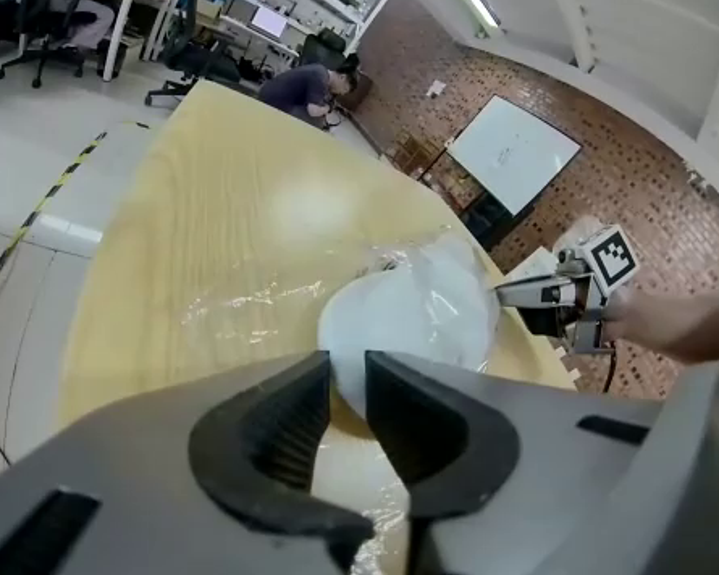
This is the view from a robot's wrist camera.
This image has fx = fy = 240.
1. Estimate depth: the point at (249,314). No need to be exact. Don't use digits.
Twelve centimetres
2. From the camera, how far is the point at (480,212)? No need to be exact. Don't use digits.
Two hundred twenty-two centimetres
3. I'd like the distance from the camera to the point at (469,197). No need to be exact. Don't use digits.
Two hundred thirty centimetres
